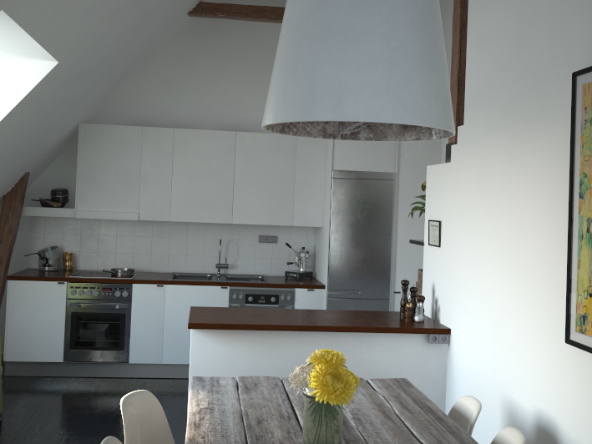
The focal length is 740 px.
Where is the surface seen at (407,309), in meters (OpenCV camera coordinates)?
(0.75, 0.59, 5.06)

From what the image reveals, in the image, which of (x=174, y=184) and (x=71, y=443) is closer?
(x=71, y=443)

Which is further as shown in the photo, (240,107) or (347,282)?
(240,107)

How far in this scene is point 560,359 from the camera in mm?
3343

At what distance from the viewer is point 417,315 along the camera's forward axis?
5.02 m

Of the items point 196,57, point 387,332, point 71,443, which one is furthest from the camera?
point 196,57

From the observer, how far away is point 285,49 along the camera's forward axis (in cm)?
252

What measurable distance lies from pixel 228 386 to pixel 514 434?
4.41 ft

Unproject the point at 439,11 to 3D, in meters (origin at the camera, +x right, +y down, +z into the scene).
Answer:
(0.50, -0.74, 2.57)

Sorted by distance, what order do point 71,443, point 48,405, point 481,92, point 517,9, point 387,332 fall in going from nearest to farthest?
point 517,9, point 481,92, point 387,332, point 71,443, point 48,405

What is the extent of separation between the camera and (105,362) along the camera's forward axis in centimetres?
686

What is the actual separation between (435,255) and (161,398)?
2678 millimetres

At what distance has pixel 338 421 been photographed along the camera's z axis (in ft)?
8.83

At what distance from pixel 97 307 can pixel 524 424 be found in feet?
14.0

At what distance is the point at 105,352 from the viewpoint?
6.85m

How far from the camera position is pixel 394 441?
2891 mm

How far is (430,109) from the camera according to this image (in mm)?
2413

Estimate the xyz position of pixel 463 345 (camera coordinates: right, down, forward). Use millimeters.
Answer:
(1026, 751, 4572)

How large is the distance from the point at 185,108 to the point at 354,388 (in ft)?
17.7

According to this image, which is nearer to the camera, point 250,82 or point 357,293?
point 357,293

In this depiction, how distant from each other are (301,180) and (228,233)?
3.29ft

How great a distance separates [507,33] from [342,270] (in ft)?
11.3

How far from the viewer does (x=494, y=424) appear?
4068 mm
